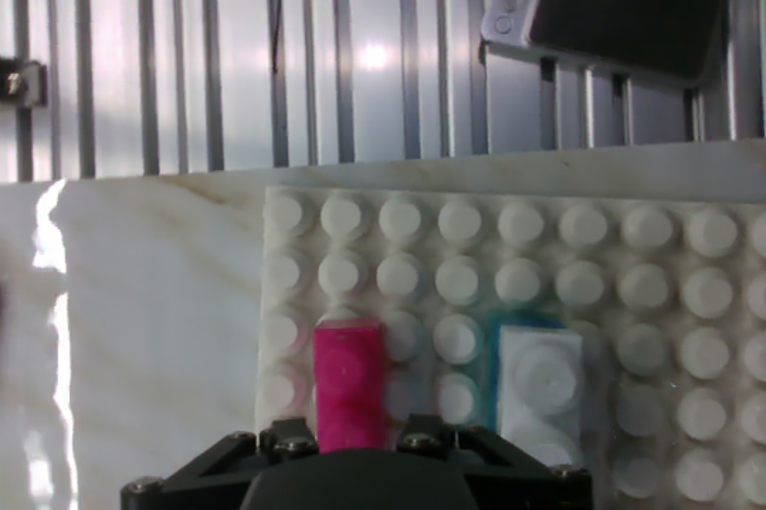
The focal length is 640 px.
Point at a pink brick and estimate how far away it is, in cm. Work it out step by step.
Location: (346, 339)
Edge pixels: (316, 386), (382, 383)
Apparent size = √((382 - 316)² + (386 - 383)²) = 66 px
Actual size ≈ 3.0 cm
Depth = focal length × actual size / apparent size = 640 × 3.0 / 66 = 29.1 cm
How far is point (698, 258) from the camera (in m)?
0.337
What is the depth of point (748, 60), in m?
0.370
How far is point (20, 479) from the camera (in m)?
0.395
